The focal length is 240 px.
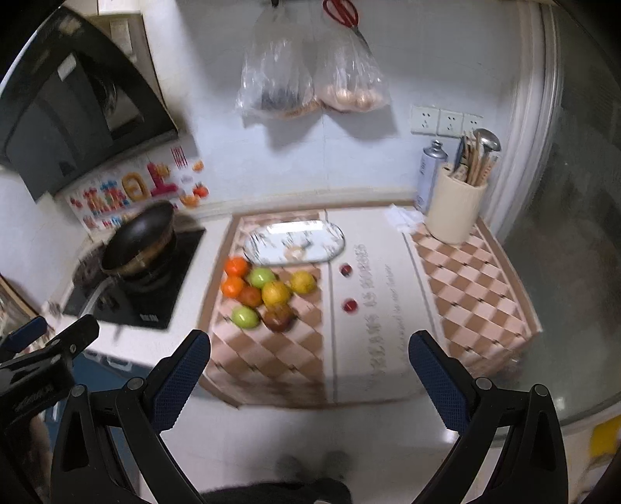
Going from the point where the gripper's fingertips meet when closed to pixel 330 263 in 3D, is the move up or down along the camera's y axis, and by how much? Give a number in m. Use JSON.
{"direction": "up", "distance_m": 0.036}

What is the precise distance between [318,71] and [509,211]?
0.74m

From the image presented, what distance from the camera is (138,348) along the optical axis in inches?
19.49

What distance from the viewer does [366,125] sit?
1.943ft

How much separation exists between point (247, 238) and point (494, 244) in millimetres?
776

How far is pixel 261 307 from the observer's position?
55.4 centimetres

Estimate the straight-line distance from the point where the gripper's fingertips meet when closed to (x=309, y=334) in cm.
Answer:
38.4

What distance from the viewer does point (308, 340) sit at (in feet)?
1.59

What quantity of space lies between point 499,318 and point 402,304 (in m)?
0.27

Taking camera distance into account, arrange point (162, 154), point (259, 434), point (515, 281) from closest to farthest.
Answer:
point (515, 281) < point (162, 154) < point (259, 434)

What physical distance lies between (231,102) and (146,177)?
428mm

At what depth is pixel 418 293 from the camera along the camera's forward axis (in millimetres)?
530

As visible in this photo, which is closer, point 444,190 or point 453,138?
point 444,190

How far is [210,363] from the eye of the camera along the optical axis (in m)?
0.46

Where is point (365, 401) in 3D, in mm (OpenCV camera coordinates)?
(164, 401, 604)

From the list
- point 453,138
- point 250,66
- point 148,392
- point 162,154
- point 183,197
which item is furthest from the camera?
point 183,197

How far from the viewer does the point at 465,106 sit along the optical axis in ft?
1.62

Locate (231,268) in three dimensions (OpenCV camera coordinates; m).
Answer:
(-0.197, 0.013, 0.590)

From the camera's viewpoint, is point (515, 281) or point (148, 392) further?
point (515, 281)

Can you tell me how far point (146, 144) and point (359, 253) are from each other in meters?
0.69

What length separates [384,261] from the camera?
60.7 cm

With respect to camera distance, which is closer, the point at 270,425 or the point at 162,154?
the point at 162,154

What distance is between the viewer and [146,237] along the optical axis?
693mm

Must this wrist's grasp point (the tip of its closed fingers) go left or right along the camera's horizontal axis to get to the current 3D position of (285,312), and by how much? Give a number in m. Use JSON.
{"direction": "left", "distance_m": 0.051}

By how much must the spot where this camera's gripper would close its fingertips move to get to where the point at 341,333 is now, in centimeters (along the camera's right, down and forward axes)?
(6.6, 11.0, 36.1)

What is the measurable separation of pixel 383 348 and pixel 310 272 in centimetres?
26.3

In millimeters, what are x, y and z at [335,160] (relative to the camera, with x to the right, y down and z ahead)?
(79, -316, 685)
